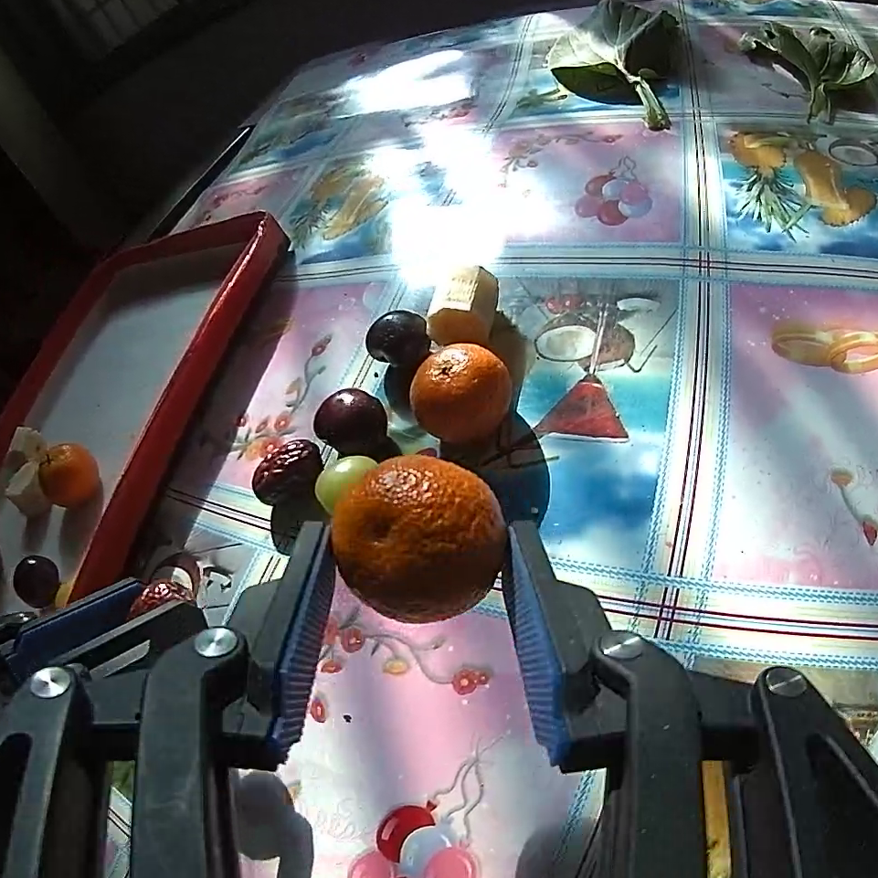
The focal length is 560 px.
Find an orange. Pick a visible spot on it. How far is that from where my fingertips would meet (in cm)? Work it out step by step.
Where the fingertips would meet: pixel (419, 553), depth: about 12.9 cm
Orange: pixel (417, 537), depth: about 10.9 cm
Forward = object depth - fingertip depth = 10.9 - 12.9 = -2.0 cm
Right of the fingertips: about 0.0 cm
Down from the fingertips: about -0.9 cm
Distance = sqrt(forward^2 + right^2 + down^2) = sqrt((-2.0)^2 + 0.0^2 + (-0.9)^2) = 2.2 cm
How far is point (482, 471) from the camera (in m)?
0.201
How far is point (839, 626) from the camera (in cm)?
11.9
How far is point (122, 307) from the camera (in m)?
0.406
